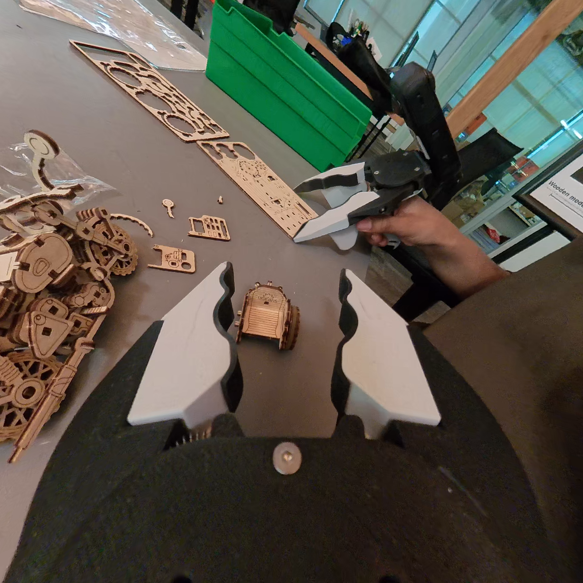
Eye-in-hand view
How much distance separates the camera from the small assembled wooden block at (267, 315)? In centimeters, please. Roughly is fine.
Approximately 18 cm.
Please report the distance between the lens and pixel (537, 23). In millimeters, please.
Looks like 1712 mm.
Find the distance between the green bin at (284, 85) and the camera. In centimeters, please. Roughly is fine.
It's 39 cm away.
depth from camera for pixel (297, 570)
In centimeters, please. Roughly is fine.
Estimated at 4 cm.
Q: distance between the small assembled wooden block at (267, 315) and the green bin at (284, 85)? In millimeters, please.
Straight line: 410 mm.
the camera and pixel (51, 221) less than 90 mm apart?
No.
